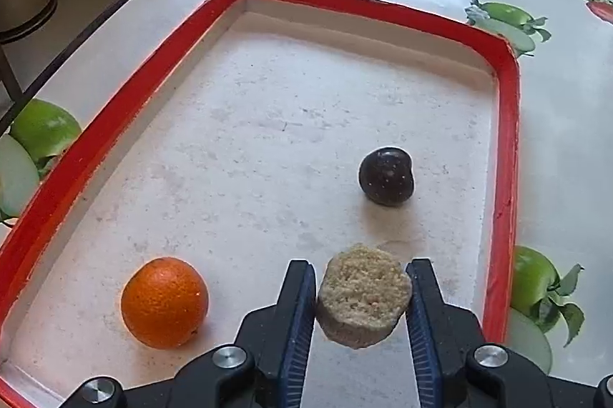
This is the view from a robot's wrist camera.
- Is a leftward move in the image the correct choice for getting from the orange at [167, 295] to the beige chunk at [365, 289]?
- no
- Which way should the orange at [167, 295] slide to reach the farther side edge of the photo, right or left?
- right
